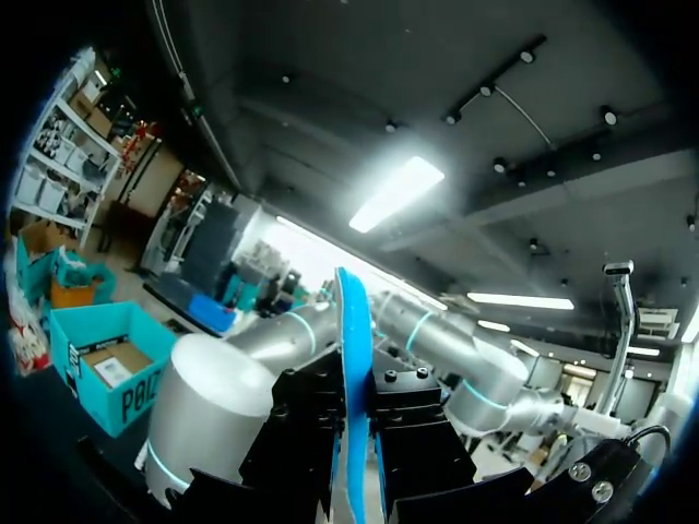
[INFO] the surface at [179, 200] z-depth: 328 cm
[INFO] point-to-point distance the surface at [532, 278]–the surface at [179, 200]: 615 cm
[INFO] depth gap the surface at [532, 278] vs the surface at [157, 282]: 141 cm
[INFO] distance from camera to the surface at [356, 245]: 462 cm
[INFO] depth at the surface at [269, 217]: 459 cm
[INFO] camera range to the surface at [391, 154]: 241 cm
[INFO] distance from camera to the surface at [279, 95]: 210 cm
